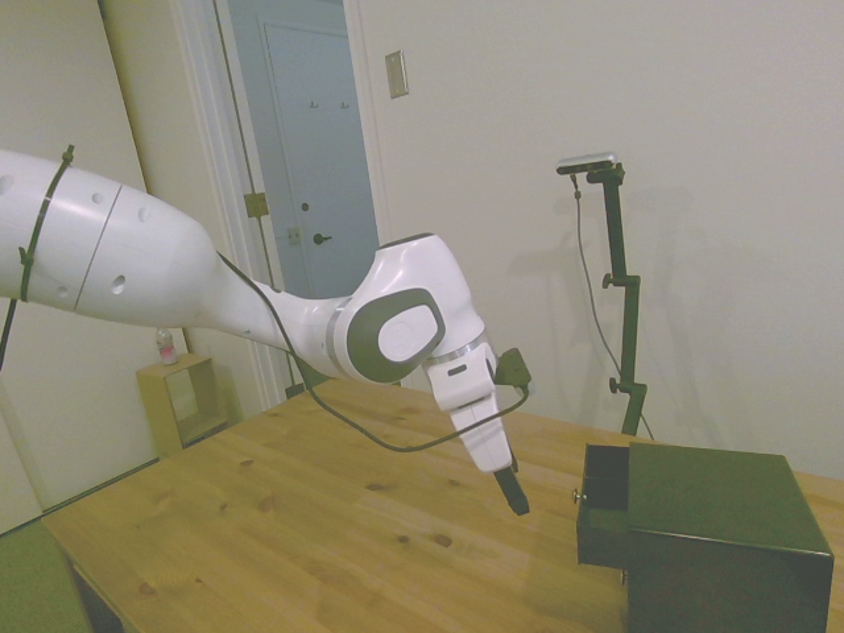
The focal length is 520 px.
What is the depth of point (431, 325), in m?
0.530
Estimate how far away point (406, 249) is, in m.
0.543
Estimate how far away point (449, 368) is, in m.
0.569
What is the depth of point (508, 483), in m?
0.596
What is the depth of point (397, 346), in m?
0.509
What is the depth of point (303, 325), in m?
0.587
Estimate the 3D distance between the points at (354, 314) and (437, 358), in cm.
11.7
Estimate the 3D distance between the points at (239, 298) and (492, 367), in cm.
28.0
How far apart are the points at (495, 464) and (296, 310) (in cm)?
27.5
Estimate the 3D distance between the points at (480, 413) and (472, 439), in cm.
2.9
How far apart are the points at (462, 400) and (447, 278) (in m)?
0.129
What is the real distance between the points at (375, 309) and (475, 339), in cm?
13.1
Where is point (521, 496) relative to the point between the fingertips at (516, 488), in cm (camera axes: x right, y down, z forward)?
-0.4, -0.9, -5.6
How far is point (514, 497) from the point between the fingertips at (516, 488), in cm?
5.7
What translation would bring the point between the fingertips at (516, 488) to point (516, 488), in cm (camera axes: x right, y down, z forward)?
-1.1, -2.0, -6.1
